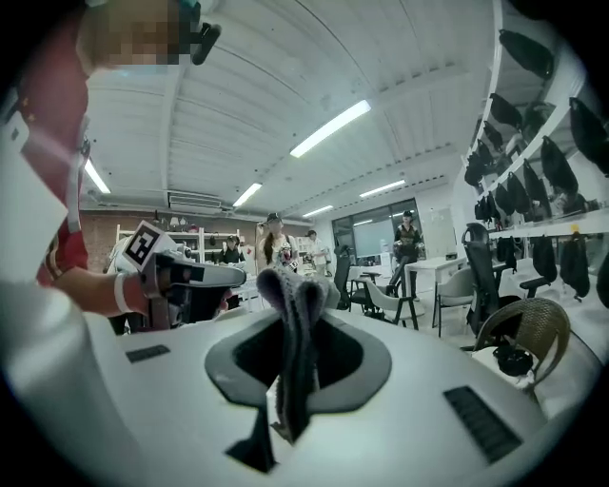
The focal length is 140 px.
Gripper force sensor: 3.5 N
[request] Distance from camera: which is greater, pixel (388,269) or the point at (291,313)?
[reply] The farther one is pixel (388,269).
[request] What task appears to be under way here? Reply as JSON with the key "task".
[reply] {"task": "handling a folded piece of soft grey material with a gripper"}
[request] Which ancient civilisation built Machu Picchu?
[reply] Machu Picchu was built by the Inca.
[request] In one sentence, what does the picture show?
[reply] It shows a gripper's view of a folded piece of grey, fabric-like material in a bright workspace, with a person nearby and others further back.
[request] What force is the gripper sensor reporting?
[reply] 3.5 N
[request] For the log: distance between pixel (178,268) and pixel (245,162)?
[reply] It comes to 9.3 feet.
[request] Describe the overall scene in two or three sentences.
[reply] A fisheye view shows a bright room with a white ceiling, strip lights, desks and chairs. A person in a red top stands close by on the left with a device on one hand, while several other people are in the background. Dark items hang in rows along the curved wall on the right.
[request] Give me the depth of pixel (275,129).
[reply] It's 5.9 feet away.
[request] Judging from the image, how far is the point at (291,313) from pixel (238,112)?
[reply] Close to 7.4 feet.
